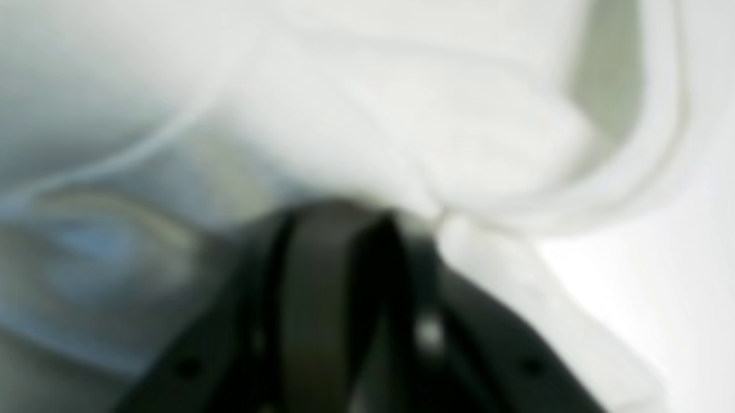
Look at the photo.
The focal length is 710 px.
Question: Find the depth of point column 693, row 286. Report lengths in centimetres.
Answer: 14.1

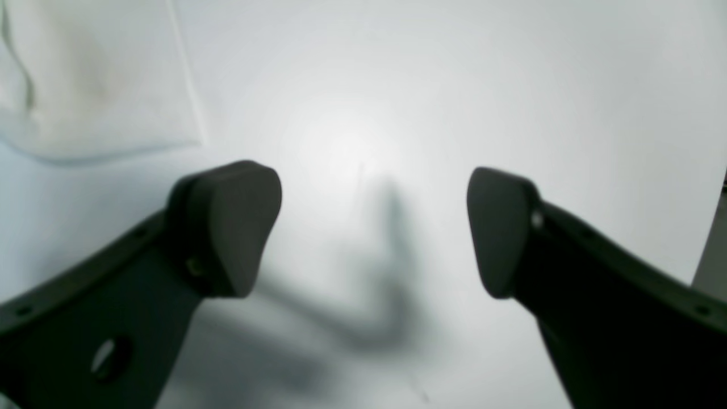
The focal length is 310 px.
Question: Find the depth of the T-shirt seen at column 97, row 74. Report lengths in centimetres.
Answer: 14.2

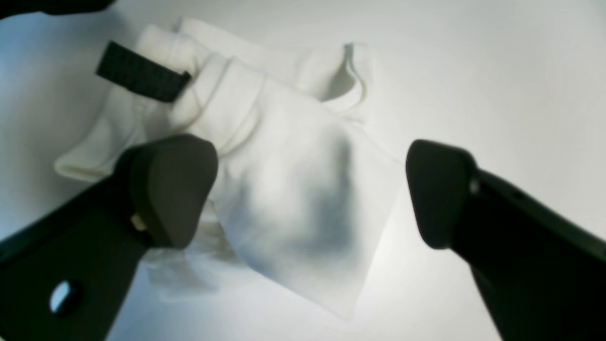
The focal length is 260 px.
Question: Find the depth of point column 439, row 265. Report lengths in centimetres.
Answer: 23.6

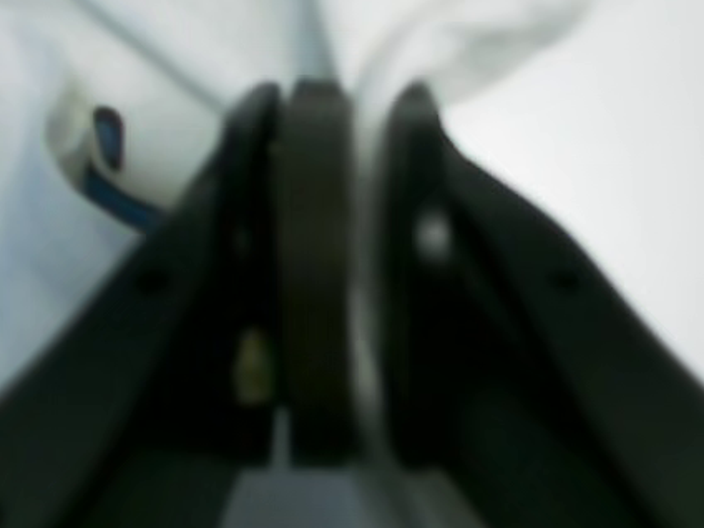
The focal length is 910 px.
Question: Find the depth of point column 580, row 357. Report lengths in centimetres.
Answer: 7.4

